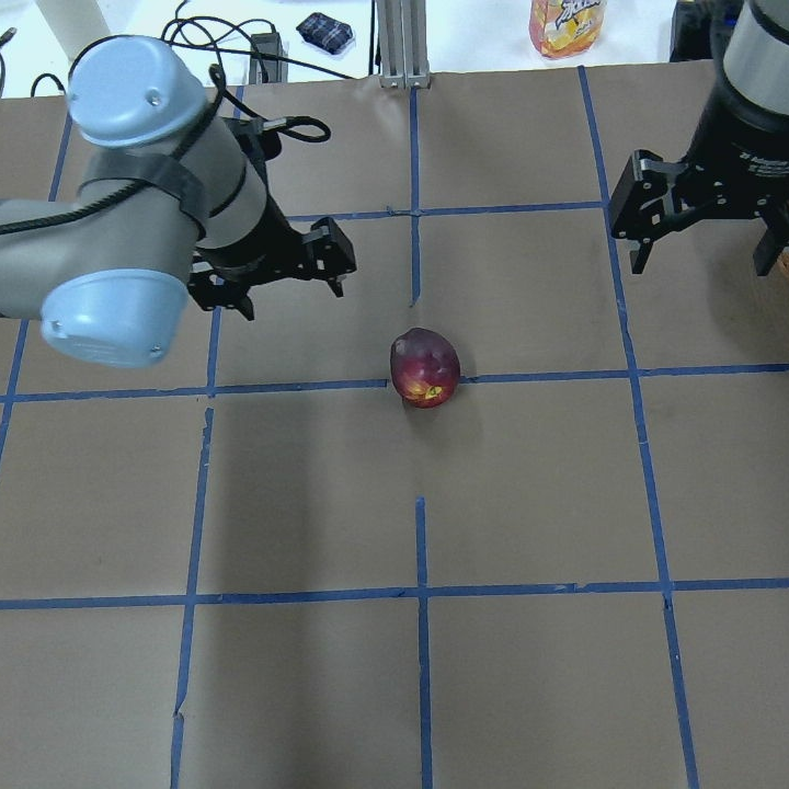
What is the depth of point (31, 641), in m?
0.79
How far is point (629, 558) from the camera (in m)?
0.79
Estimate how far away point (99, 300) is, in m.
0.43
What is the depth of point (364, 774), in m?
0.72
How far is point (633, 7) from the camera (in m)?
1.22
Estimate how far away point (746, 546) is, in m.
0.79
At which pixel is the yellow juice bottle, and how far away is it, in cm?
(558, 29), 114.1 cm
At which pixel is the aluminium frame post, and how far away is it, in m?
(403, 59), 1.025 m
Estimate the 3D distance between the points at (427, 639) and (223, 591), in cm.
21.8
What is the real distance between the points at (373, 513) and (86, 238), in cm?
46.3
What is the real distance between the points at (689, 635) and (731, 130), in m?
0.51
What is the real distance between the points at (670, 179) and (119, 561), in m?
0.66
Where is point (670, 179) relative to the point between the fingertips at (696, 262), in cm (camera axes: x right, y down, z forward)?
-4.9, -4.0, -8.2
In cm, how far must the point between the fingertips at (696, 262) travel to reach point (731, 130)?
16.0
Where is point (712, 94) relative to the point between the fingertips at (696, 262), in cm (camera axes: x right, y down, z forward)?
-4.5, -7.2, -14.0
